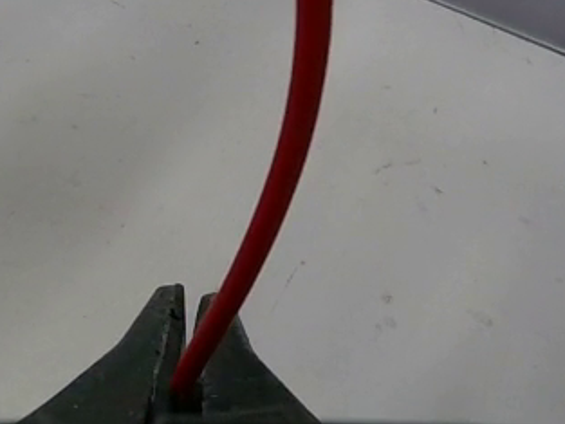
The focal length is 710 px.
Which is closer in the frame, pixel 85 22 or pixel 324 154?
pixel 324 154

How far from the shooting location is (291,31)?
1.777 feet

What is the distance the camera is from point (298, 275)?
0.380 metres

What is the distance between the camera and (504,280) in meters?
0.412

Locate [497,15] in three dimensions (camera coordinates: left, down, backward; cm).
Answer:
(-19.7, -18.1, -67.5)

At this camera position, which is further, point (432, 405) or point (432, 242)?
point (432, 242)

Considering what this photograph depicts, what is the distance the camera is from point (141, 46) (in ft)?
1.598

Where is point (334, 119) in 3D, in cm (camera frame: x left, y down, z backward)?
(-3.4, -6.1, -47.8)

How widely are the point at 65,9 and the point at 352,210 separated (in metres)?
0.253

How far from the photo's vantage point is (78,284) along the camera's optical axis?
1.124 ft

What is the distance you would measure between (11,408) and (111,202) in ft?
0.427

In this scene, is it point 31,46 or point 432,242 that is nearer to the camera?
point 432,242

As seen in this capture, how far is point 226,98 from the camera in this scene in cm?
46.9

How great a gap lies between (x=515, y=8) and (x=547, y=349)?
0.389 metres

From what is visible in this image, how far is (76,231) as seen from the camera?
36.4cm

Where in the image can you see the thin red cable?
(295, 96)

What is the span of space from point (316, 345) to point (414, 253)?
0.304 ft

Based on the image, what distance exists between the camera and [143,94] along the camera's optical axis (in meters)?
0.452
